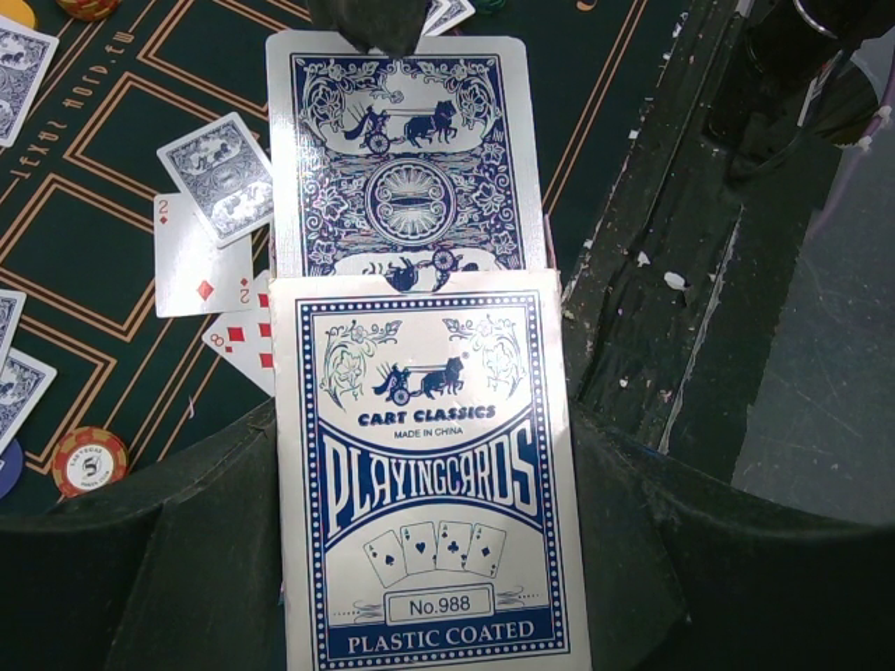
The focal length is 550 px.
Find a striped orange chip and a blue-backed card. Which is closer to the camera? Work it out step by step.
Striped orange chip: pixel (91, 455), depth: about 31.8 cm
Blue-backed card: pixel (406, 160), depth: about 13.1 cm
Compare the depths: 13.1 < 31.8
Answer: blue-backed card
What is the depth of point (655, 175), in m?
0.432
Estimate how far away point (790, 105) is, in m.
0.455
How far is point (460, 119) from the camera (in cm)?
13.4
